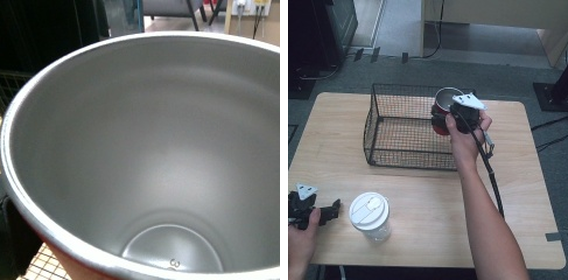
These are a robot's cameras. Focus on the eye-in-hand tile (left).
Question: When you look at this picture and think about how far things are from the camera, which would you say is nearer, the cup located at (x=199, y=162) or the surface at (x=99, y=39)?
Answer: The cup located at (x=199, y=162).

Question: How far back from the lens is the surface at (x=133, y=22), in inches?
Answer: 66.8in.

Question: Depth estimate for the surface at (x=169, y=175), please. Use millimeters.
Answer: 165mm.

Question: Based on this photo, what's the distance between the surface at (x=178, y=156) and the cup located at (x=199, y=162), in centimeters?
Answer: 1.3cm.

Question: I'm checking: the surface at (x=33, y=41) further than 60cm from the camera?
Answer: Yes.

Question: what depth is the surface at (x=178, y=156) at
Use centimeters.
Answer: 16.3cm.

